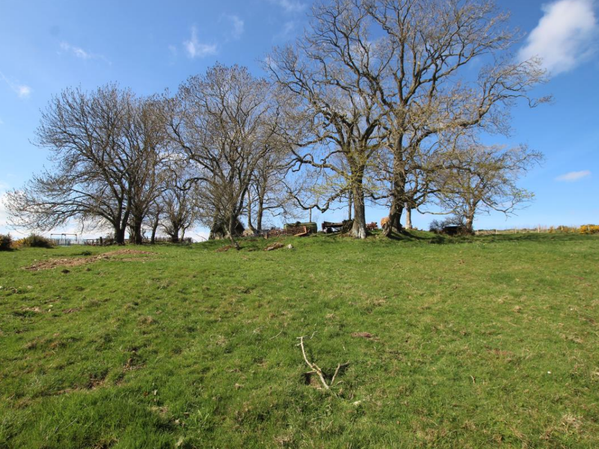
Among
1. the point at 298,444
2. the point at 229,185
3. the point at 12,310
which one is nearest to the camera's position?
the point at 298,444

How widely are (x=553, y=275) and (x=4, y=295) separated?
20.4m

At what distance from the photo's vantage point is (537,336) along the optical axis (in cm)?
776

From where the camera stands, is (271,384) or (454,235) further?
(454,235)

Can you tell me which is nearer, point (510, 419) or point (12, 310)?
point (510, 419)

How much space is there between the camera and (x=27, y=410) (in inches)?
169

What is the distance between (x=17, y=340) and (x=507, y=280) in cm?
1627

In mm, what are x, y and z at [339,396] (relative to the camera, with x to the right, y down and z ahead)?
(715, 3097, 5338)

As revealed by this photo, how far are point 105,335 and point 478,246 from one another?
21.3 m

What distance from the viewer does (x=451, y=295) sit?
10.9m

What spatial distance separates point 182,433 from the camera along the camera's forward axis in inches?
167

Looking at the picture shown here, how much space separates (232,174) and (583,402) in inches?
1249

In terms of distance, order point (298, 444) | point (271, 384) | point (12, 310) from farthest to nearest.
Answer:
point (12, 310)
point (271, 384)
point (298, 444)

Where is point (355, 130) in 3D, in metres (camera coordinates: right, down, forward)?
(4.76, -8.00, 25.26)

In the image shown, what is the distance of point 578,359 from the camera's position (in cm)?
660

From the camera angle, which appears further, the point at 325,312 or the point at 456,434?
the point at 325,312

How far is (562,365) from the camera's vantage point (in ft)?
21.0

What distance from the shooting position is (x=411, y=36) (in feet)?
78.5

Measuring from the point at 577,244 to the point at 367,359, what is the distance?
1967 cm

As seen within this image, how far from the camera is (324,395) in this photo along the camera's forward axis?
210 inches

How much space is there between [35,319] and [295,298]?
7197mm

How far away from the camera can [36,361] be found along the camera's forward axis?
564cm

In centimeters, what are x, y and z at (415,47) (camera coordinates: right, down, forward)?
(952, -1465, 2464)
